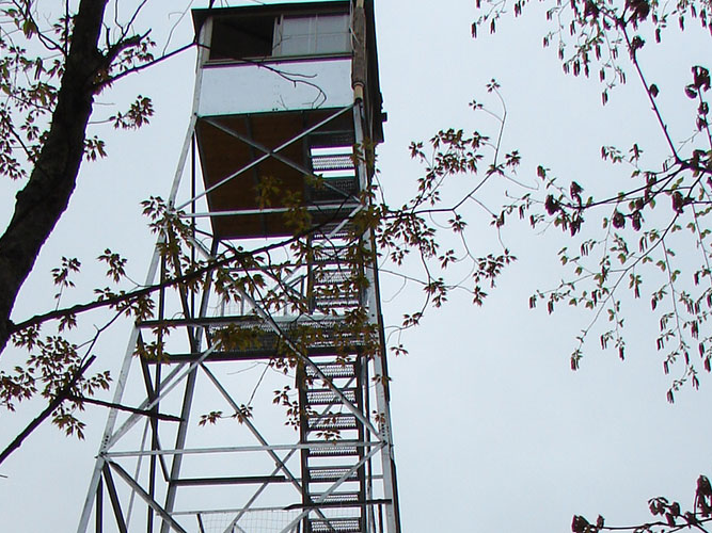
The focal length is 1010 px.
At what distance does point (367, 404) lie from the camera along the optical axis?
12.1 m

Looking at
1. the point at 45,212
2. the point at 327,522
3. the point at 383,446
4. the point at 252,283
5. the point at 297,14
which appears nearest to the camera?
the point at 45,212

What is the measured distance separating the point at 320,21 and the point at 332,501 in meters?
6.82

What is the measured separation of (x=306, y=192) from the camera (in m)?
13.7

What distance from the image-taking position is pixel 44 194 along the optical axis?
185 inches

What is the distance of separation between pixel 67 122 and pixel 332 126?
336 inches

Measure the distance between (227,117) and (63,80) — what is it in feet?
25.9

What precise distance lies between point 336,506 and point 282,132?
4989mm

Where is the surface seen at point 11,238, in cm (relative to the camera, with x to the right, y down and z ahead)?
(-158, -13, 455)

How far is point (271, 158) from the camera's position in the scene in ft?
43.4

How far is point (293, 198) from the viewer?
7.06m

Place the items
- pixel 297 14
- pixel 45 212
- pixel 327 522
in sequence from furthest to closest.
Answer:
pixel 297 14
pixel 327 522
pixel 45 212

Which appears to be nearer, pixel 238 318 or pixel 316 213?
pixel 238 318

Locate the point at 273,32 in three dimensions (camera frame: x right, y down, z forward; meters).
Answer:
(-1.19, -3.38, 14.52)

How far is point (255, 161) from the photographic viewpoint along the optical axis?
40.9 feet

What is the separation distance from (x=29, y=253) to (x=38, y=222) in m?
0.16

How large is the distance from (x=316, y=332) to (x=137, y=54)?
9.28 feet

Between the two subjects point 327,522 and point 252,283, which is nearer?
point 252,283

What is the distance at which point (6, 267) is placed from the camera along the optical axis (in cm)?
450

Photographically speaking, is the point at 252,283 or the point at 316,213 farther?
the point at 316,213

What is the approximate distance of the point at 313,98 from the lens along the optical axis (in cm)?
1296

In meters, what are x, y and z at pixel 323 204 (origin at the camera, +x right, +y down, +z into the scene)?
(-0.44, -0.86, 13.80)

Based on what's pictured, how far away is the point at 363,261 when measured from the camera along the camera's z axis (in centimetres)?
654
